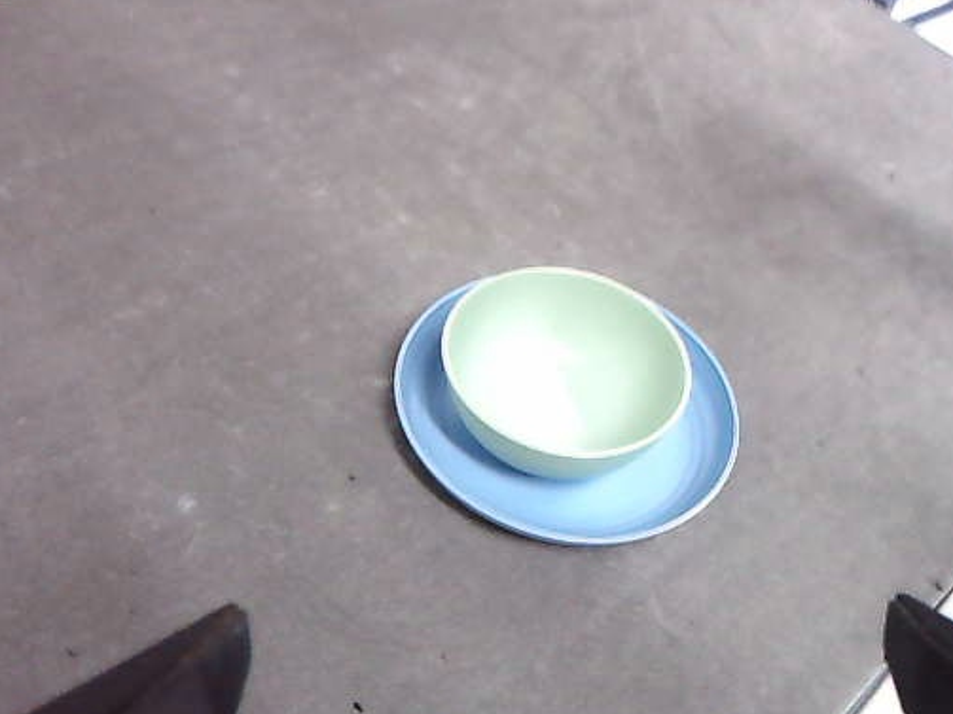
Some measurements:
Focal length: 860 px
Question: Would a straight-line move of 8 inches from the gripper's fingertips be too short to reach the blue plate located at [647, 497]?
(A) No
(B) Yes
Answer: (B)

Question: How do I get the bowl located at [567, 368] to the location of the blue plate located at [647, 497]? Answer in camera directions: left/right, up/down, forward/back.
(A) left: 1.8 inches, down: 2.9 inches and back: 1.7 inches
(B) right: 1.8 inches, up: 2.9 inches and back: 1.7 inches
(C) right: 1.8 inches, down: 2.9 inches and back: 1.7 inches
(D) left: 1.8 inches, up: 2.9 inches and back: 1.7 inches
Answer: (C)

